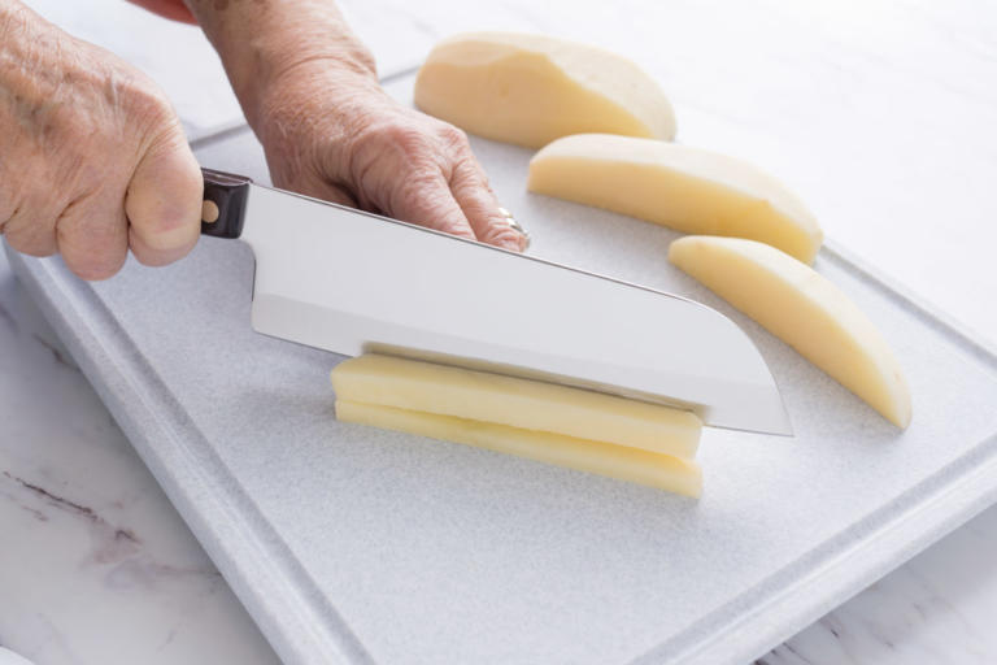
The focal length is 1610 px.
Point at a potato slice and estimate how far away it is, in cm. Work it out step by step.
Location: (536, 446)
Edges: (336, 407), (700, 479)
Span in pixels = √((700 − 336)² + (479 − 407)²) = 371 px
True span ≈ 10.1 cm
Depth = focal length × true span / span in pixels = 1610 × 10.1 / 371 = 43.8 cm
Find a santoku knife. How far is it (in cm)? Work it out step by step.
Location: (482, 309)
Edges: (201, 231), (778, 392)
Span in pixels = √((778 − 201)² + (392 − 231)²) = 599 px
True span ≈ 16.0 cm
Depth = focal length × true span / span in pixels = 1610 × 16.0 / 599 = 43.0 cm
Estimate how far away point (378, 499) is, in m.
0.426
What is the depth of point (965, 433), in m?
0.455
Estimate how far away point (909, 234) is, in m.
0.566
